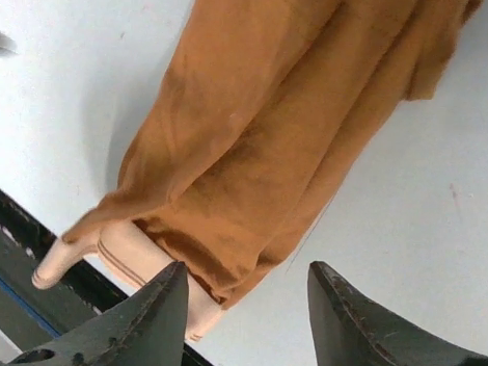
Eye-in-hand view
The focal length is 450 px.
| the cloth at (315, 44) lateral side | right |
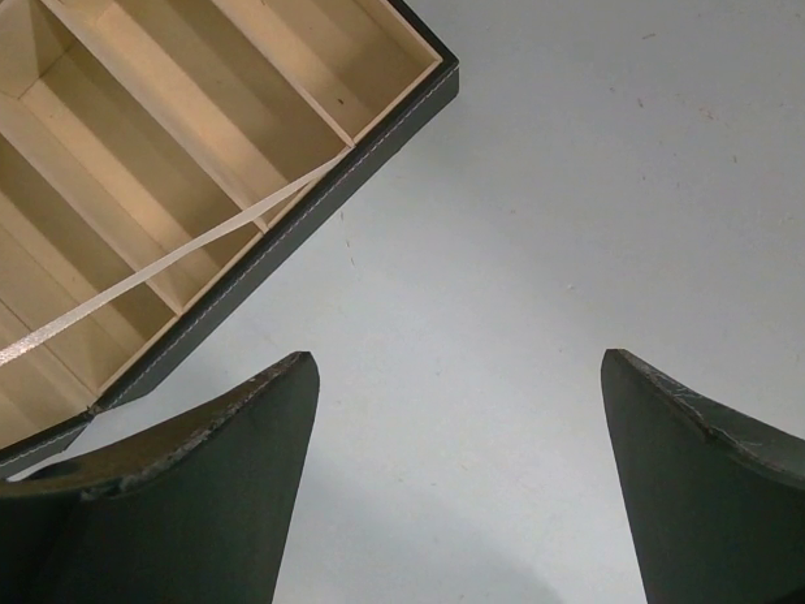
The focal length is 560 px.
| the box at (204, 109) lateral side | left |
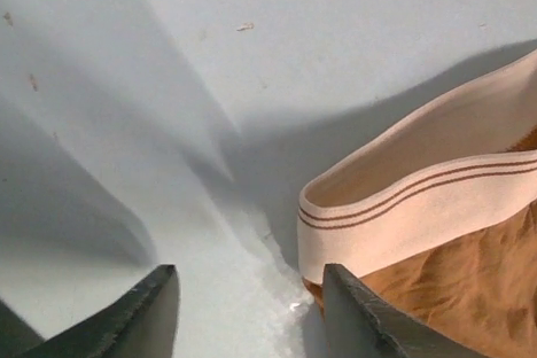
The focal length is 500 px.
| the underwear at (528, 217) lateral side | right |
